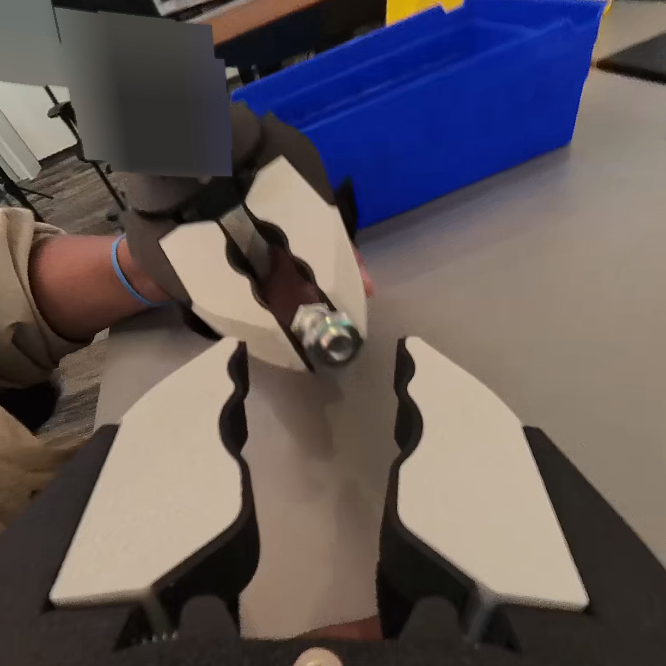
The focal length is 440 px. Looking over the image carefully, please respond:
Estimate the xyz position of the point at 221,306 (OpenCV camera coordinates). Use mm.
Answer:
(-44, -10, 172)

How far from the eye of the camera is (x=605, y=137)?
16.27 inches

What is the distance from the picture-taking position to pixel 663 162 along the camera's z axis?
1.186 ft

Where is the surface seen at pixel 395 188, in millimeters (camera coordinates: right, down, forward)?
(53, -123, 396)

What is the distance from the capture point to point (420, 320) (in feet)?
1.001

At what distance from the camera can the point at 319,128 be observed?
1.121ft

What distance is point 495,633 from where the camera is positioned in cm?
5.9

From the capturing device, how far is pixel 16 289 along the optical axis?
37.8cm

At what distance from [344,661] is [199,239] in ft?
0.569

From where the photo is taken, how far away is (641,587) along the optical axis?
0.060 meters

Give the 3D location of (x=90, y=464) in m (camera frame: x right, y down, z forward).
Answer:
(-0.045, 0.025, 0.079)

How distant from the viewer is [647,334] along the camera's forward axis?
247mm

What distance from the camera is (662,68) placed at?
0.478m
